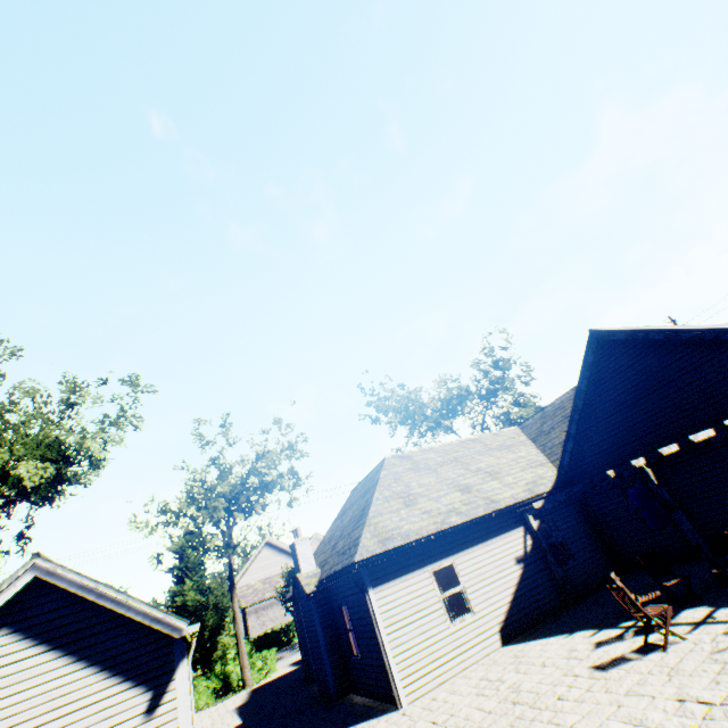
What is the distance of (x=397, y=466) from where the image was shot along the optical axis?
1753cm

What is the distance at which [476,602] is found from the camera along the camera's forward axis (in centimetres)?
1128

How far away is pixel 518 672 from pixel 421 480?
7.75 meters

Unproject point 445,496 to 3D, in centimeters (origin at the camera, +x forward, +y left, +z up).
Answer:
(1431, -320, -521)

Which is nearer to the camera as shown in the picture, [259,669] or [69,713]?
[69,713]

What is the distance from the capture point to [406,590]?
1077cm

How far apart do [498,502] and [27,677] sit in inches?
531

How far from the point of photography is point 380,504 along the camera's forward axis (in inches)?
545

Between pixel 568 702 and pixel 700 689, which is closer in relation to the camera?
pixel 700 689

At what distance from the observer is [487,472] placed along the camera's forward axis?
54.1 feet

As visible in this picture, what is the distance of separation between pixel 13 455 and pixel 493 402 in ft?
123

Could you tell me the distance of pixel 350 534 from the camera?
13.7 metres

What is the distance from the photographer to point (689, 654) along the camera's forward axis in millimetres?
6395

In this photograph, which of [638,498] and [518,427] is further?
[518,427]

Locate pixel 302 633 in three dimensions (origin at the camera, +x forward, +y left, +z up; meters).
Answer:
(17.11, 2.91, -12.64)

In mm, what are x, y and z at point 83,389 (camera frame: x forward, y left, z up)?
(23656, 18223, -1663)

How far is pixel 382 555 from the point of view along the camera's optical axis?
10.7 meters

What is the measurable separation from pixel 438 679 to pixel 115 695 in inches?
302

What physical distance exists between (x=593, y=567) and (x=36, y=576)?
17.0m

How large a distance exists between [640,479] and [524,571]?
5347 millimetres

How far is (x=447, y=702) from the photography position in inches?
332

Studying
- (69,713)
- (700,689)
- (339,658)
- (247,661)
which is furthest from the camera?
(247,661)

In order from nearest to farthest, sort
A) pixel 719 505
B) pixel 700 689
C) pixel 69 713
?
pixel 700 689, pixel 69 713, pixel 719 505
